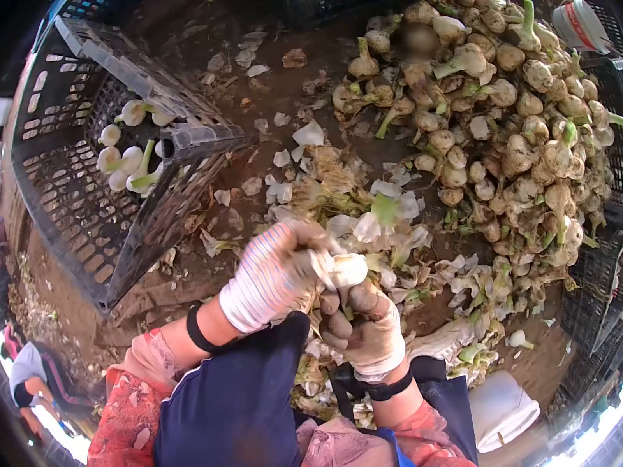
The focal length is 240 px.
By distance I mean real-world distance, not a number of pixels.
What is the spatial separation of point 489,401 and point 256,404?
2.707 feet

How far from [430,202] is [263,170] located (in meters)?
0.34

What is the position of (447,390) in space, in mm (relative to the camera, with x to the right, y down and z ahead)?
(286, 338, 369)

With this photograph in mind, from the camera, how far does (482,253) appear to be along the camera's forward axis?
455mm

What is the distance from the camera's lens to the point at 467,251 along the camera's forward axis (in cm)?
45.5

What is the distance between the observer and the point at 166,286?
0.54m

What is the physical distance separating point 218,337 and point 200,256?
32.3cm

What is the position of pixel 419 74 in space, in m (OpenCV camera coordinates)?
(0.156, -0.242, 0.272)

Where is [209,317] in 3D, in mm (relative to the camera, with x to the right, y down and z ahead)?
(-118, 95, 244)

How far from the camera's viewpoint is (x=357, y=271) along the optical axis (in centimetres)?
24.9

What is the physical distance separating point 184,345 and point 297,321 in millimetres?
176

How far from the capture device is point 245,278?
0.23 metres

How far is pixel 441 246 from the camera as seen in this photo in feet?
1.50

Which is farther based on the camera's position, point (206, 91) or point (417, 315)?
point (417, 315)

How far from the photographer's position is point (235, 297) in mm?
244

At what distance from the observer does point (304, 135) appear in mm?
393

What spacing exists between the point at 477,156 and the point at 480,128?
59 millimetres

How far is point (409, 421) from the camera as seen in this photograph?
0.797 ft

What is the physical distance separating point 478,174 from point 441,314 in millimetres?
361
